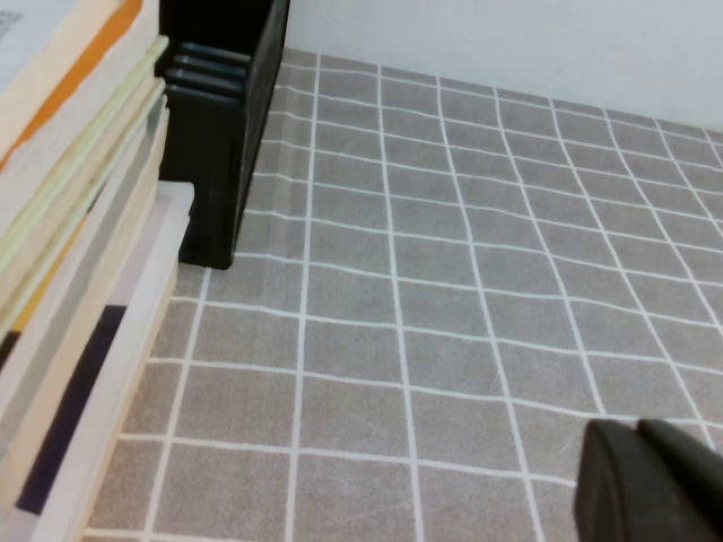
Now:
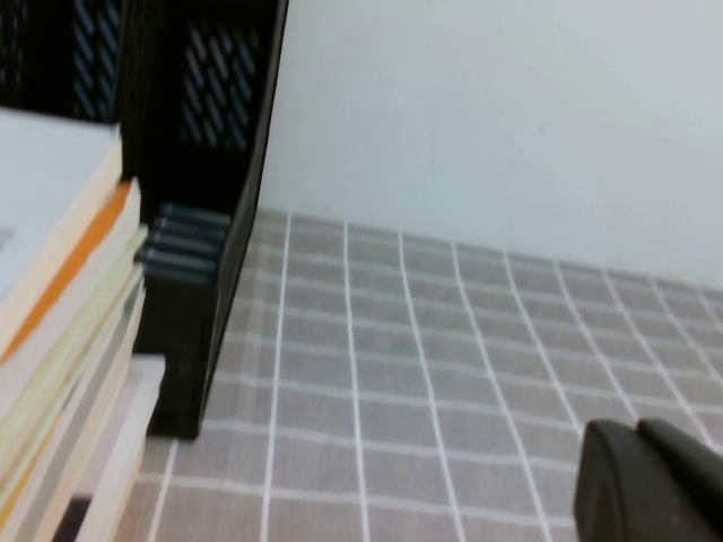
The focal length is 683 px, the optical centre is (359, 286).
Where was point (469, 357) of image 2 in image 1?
[510, 201]
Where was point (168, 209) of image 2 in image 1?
[190, 46]
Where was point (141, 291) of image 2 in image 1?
[165, 109]
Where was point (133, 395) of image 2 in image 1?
[164, 219]
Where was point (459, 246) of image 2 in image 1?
[500, 92]
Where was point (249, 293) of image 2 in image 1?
[278, 130]
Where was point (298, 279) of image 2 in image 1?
[330, 120]
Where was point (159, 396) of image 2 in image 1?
[190, 223]
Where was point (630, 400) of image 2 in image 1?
[678, 245]
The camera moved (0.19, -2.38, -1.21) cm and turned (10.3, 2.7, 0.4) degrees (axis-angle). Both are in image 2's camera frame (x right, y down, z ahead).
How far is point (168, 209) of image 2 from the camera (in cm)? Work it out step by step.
Same point in image 1: (190, 46)
Lens distortion: small
With the camera's turn undone = (190, 46) rotated by (-10.3, -2.7, -0.4) degrees = (163, 176)
Shift in y = 176 - 209 = -33 px
Pixels from centre = 176 - 286 = -110 px
Depth = (focal length · move down - pixels from centre · move ahead) / shift = (683 · (-2.38) - (-110) · (-1.21)) / (-33) = (-1625.54 - 133.1) / (-33) = -1758.64 / (-33) = 53.3 cm
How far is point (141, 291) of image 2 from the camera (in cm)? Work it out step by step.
Same point in image 1: (165, 109)
Lens distortion: small
With the camera's turn undone = (165, 109) rotated by (-10.3, -2.7, -0.4) degrees = (135, 235)
Shift in y = 235 - 291 = -56 px
Pixels from centre = 235 - 286 = -51 px
Depth = (focal length · move down - pixels from centre · move ahead) / shift = (683 · (-2.38) - (-51) · (-1.21)) / (-56) = (-1625.54 - 61.71) / (-56) = -1687.25 / (-56) = 30.1 cm
